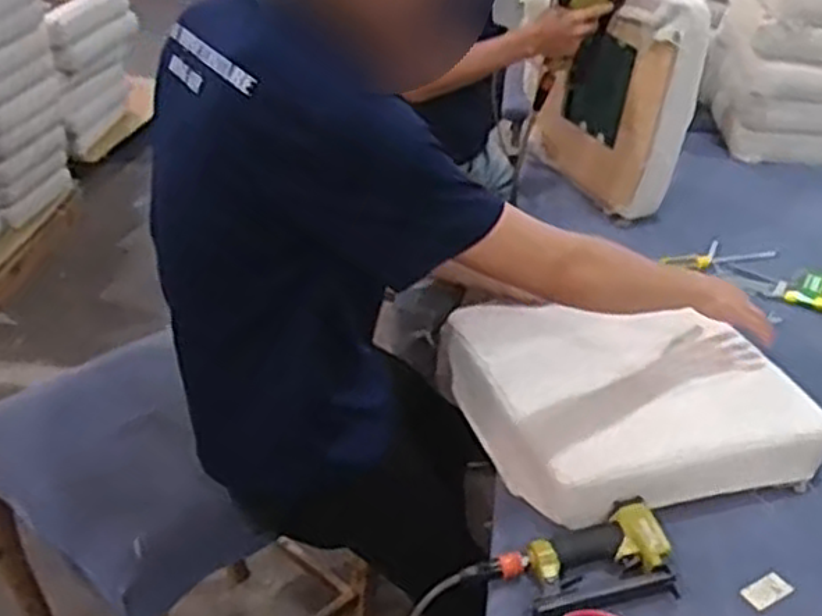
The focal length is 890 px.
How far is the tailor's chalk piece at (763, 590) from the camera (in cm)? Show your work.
Endpoints: (748, 603), (785, 580)
Real span: about 5.4 cm
Span in pixels = sqrt((785 - 748)^2 + (603 - 580)^2) = 44 px
Distance = focal length * real span / span in pixels = 890 * 5.4 / 44 = 109.2 cm
